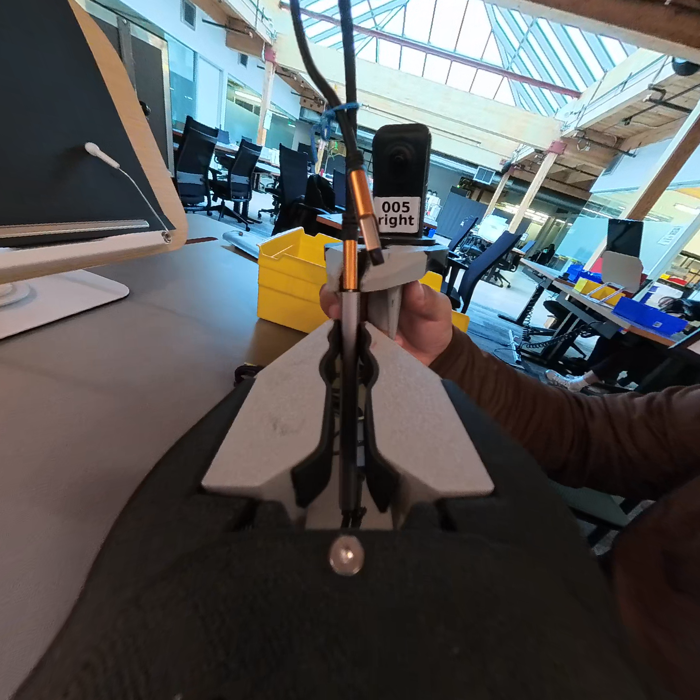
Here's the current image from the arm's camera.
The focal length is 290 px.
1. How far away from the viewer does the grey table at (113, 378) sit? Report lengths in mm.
254mm
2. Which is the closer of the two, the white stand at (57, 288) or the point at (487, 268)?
the white stand at (57, 288)
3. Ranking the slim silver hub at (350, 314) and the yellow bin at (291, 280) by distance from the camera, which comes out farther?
the yellow bin
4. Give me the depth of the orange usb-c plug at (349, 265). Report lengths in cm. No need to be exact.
12cm
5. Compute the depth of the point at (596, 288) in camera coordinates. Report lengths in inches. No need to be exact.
88in
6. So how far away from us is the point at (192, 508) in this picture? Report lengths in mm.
60mm
